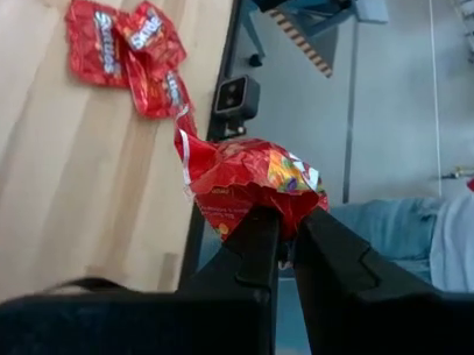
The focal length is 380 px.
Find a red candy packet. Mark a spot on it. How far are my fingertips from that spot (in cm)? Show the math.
Where the fingertips would meet: pixel (286, 215), depth ≈ 11.0 cm
Red candy packet: pixel (247, 178), depth ≈ 9.9 cm
Forward = object depth - fingertip depth = 9.9 - 11.0 = -1.1 cm
Right of the fingertips ≈ -1.1 cm
Down from the fingertips ≈ -1.1 cm
Distance = sqrt(forward^2 + right^2 + down^2) = sqrt((-1.1)^2 + (-1.1)^2 + (-1.1)^2) = 1.9 cm
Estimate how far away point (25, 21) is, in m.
0.316
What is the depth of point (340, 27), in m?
2.724
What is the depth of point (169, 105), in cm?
40.1
